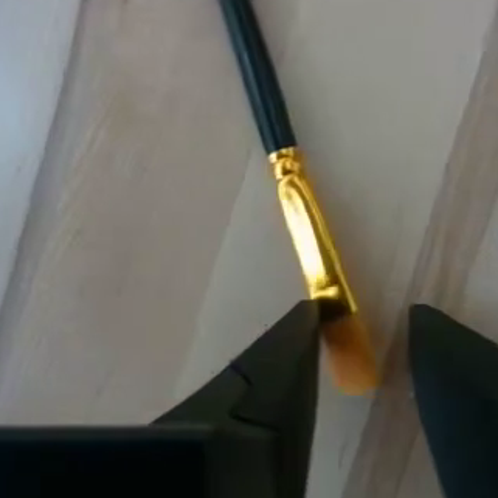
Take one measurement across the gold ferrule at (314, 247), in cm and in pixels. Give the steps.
Physical size ≈ 3.4 cm
Edge pixels: (279, 151), (333, 300)
Size in pixels = √((333 − 279)² + (300 − 151)²) = 158 px
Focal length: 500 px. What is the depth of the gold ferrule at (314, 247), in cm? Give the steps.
Distance = focal length × physical size ÷ size in pixels = 500 × 3.4 ÷ 158 = 10.8 cm
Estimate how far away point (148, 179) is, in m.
0.116
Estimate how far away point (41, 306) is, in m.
0.119
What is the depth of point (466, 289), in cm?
10.5
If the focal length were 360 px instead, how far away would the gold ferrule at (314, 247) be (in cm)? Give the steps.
Distance = focal length × physical size ÷ size in pixels = 360 × 3.4 ÷ 158 = 7.7 cm
